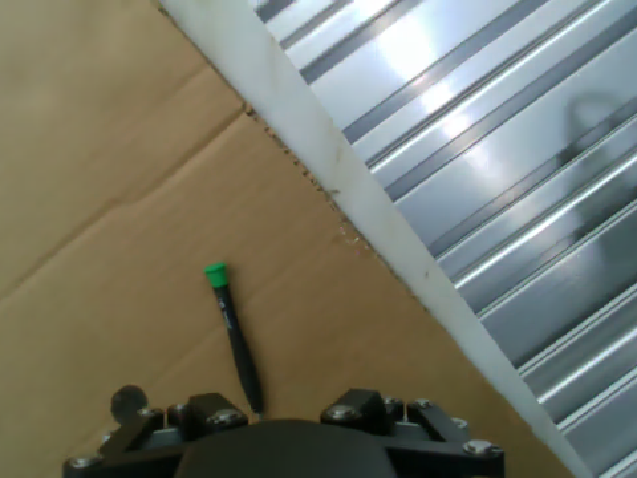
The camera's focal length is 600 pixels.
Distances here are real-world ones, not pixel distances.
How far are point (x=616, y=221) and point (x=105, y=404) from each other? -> 29.9 cm
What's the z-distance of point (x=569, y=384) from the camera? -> 34.3 cm
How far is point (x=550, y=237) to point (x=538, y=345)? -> 6.1 cm
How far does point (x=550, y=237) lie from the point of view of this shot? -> 34.0 cm
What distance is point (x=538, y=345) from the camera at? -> 34.2 cm
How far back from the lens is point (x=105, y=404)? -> 32.5 cm
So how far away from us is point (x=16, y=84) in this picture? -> 31.3 cm
